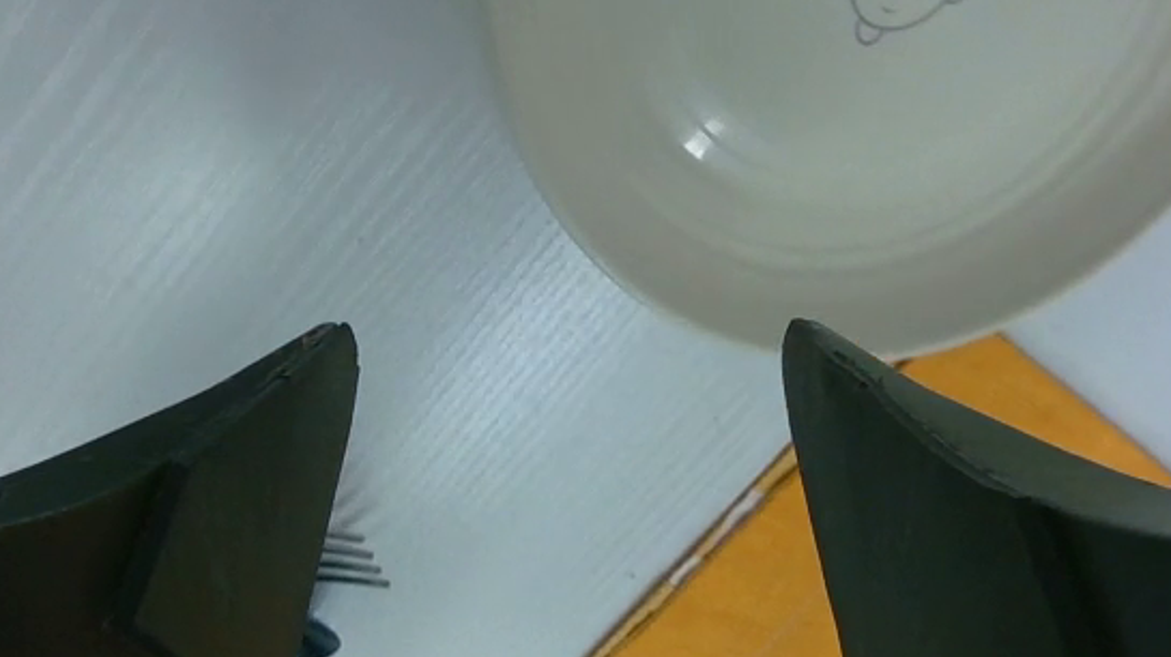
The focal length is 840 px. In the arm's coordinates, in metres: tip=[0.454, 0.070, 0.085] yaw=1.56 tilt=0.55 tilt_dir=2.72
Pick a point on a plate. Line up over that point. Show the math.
Plate: at (862, 20)
Spot straight below the gripper: (506, 225)
Gap right in the picture ≈ 0.089 m
Gap up in the picture ≈ 0.047 m
Picture right, in the arm's axes = (cos(yaw), sin(yaw)) = (cos(1.56), sin(1.56)) = (0.011, 1.000)
Picture up, in the arm's axes = (-sin(yaw), cos(yaw)) = (-1.000, 0.011)
Move = gap right × picture right + gap up × picture up = 0.089 × (0.011, 1.000) + 0.047 × (-1.000, 0.011) = (-0.046, 0.090) m
New position = tip + move = (0.454, 0.070) + (-0.046, 0.090) = (0.408, 0.160) m
Length of the move = √((-0.046)² + 0.090²) = 0.101 m
Lined up before moving (within 0.02 m)? 0.101 ≥ 0.02, so no
